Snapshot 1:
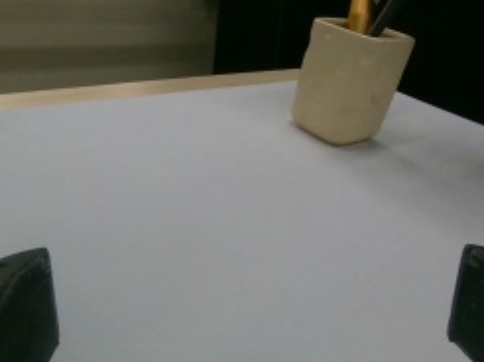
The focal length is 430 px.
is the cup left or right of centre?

right

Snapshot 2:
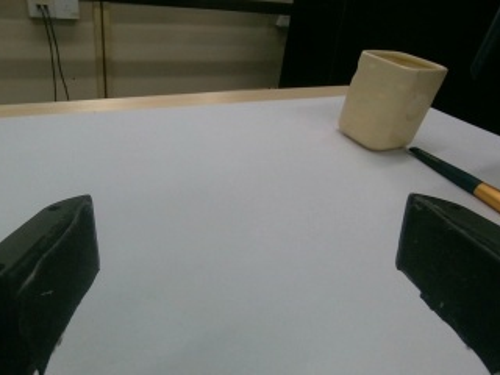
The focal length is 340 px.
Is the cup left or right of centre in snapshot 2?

right

